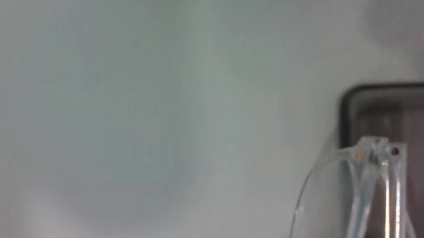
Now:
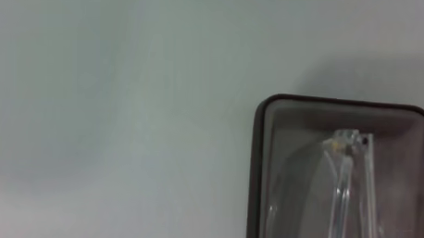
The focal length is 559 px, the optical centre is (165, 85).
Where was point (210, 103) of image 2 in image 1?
[275, 108]
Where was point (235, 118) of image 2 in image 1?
[302, 116]
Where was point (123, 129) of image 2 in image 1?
[202, 151]
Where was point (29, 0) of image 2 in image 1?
[90, 56]
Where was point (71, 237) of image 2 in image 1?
out of view
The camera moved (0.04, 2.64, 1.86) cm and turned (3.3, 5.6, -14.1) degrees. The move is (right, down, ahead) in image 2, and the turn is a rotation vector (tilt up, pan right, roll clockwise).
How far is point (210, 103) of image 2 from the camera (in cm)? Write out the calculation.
Same point in image 1: (275, 108)
Lens distortion: small
With the camera's turn undone = (275, 108) rotated by (-3.3, -5.6, 14.1) degrees = (207, 159)
Parallax in y = 159 - 103 = 56 px
Pixels from centre = 159 - 85 = 74 px
Depth = (focal length * move down - pixels from centre * move ahead) / parallax = (559 * 2.64 - 74 * 1.86) / 56 = (1475.76 - 137.64) / 56 = 1338.12 / 56 = 23.9 cm
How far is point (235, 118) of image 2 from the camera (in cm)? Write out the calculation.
Same point in image 1: (302, 116)
Lens distortion: small
With the camera's turn undone = (302, 116) rotated by (-3.3, -5.6, 14.1) degrees = (231, 173)
Parallax in y = 173 - 118 = 55 px
Pixels from centre = 173 - 85 = 88 px
Depth = (focal length * move down - pixels from centre * move ahead) / parallax = (559 * 2.64 - 88 * 1.86) / 55 = (1475.76 - 163.68) / 55 = 1312.08 / 55 = 23.9 cm
